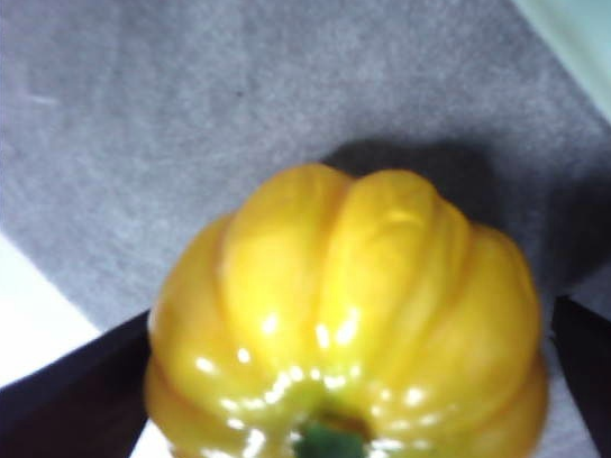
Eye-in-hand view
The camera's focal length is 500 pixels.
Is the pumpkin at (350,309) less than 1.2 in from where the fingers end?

No

